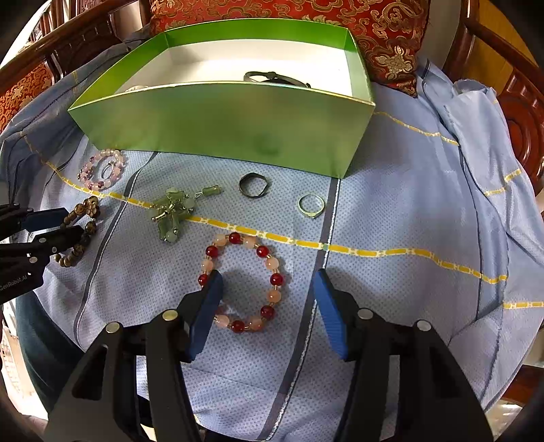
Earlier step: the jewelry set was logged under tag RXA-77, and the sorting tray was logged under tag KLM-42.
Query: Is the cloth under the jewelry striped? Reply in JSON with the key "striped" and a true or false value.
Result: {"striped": true}
Query: From this vantage point, how far off is the green pendant near column 172, row 214 in centimeters? Number only.
Result: 13.8
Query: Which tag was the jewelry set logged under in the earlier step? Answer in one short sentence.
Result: The jewelry set was logged under tag RXA-77.
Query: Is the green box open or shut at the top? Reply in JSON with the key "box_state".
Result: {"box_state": "open"}
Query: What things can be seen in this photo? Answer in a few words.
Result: Bracelets, rings, a green pendant, a green box, cloth, cushion
Query: Can you tell how far the spot at column 133, row 293 is from the camera in centimeters? Number only.
Result: 12.0
